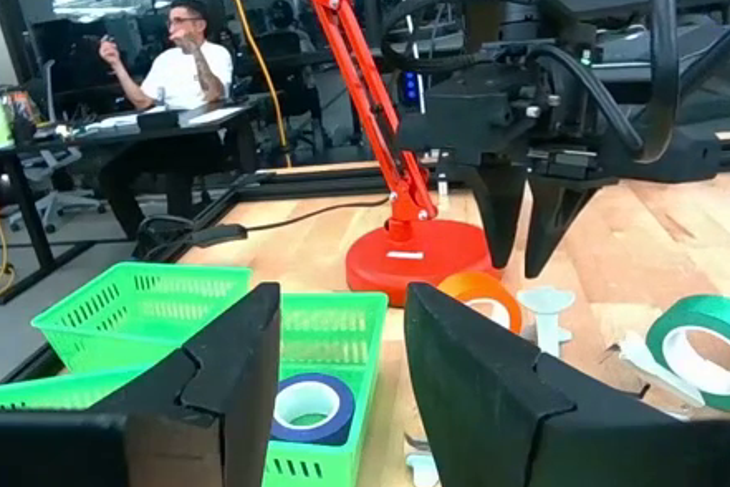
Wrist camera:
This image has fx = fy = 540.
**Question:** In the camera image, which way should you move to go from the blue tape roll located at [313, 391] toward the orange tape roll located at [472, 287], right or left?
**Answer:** right

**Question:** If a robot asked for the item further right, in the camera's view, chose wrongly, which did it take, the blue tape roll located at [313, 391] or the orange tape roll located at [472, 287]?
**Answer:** the blue tape roll

